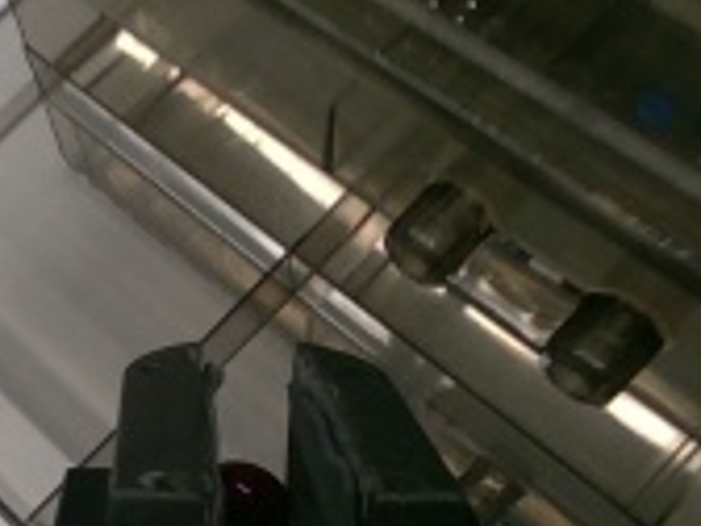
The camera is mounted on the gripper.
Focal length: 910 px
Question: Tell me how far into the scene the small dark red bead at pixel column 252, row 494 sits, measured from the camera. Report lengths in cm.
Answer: 8.6

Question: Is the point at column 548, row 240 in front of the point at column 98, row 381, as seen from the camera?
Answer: yes

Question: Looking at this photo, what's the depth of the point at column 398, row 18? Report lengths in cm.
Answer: 11.7

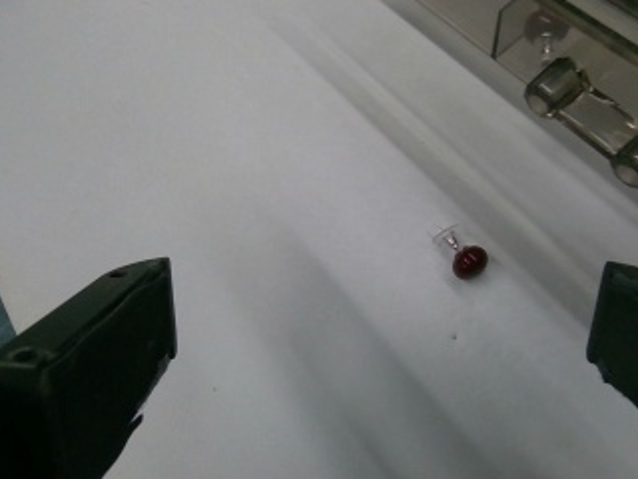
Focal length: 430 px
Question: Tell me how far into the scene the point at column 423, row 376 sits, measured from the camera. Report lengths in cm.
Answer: 12.9

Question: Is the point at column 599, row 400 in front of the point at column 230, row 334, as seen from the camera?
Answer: yes

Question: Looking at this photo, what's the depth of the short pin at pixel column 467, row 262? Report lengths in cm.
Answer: 13.0

